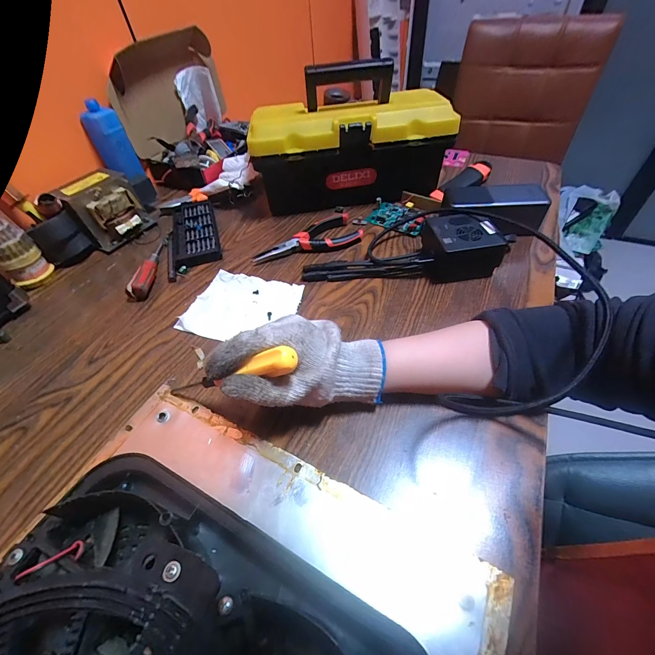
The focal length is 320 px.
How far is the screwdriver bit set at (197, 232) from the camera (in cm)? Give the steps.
Opposite edges: (196, 202), (196, 266)
Actual size parallel to the image plane ≈ 9.9 cm
Size in the image = 266 − 202 = 64 px
Depth = focal length × actual size / size in the image = 320 × 9.9 / 64 = 49.5 cm
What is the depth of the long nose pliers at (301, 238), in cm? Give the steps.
Opposite edges: (253, 262), (347, 221)
Actual size parallel to the image plane ≈ 14.9 cm
Size in the image = √((347 − 253)² + (262 − 221)²) = 103 px
Depth = focal length × actual size / size in the image = 320 × 14.9 / 103 = 46.3 cm
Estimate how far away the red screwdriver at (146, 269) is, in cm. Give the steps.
Opposite edges: (167, 235), (138, 301)
Actual size parallel to the image plane ≈ 10.1 cm
Size in the image = √((167 − 138)² + (301 − 235)²) = 72 px
Depth = focal length × actual size / size in the image = 320 × 10.1 / 72 = 44.9 cm
